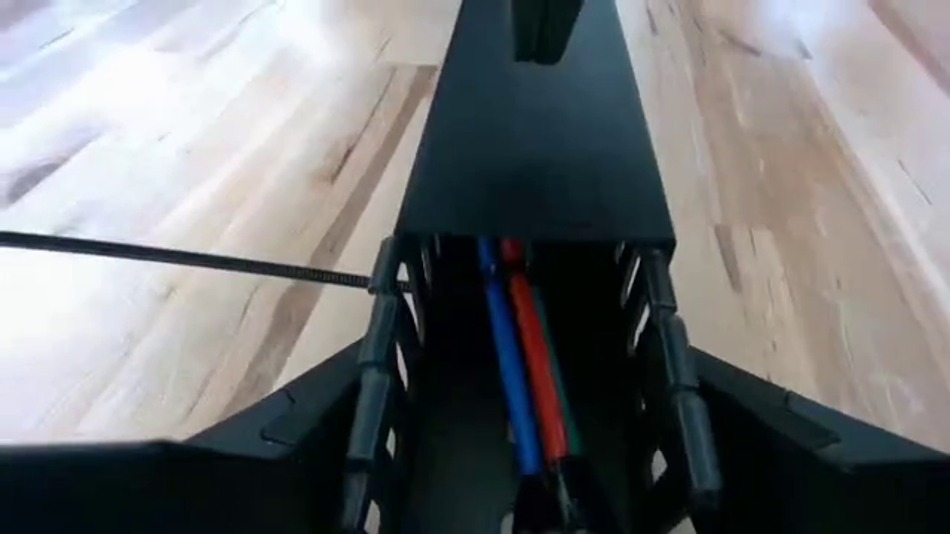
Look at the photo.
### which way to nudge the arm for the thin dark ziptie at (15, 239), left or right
Left.

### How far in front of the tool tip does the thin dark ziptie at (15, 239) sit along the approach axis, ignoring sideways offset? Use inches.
About 2.6 in.

